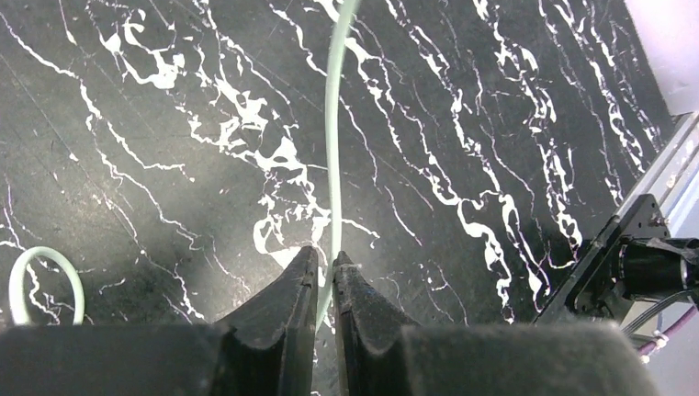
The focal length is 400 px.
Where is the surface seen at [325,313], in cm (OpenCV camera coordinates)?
(-1.6, 7.6, 25.8)

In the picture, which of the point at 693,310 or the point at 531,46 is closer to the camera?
the point at 531,46

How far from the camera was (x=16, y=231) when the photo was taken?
18.0cm

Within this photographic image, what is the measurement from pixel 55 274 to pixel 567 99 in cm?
45.9

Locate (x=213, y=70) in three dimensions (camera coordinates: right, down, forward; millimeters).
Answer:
(-82, -77, 238)

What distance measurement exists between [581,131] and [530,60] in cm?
9.9

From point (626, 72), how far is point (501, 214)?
29.0 centimetres

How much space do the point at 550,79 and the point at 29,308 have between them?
456mm

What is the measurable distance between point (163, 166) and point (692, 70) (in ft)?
2.167

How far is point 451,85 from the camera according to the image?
338mm

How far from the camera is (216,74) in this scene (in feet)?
0.781

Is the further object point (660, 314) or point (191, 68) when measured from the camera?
point (660, 314)

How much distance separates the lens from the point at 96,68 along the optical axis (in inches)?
8.09

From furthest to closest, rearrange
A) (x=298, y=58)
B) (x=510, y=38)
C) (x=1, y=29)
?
(x=510, y=38) → (x=298, y=58) → (x=1, y=29)

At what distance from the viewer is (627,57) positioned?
0.493 meters

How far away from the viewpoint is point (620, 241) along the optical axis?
1.410ft

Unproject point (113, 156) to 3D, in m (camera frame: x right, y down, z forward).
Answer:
(-0.126, -0.022, 0.205)

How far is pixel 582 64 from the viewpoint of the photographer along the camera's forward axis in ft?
1.451

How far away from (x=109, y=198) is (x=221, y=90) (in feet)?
0.294

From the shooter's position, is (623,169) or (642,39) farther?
(642,39)

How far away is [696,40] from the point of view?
1.718 ft

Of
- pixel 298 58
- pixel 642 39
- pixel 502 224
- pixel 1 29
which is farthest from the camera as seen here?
pixel 642 39

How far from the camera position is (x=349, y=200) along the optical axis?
0.276 meters
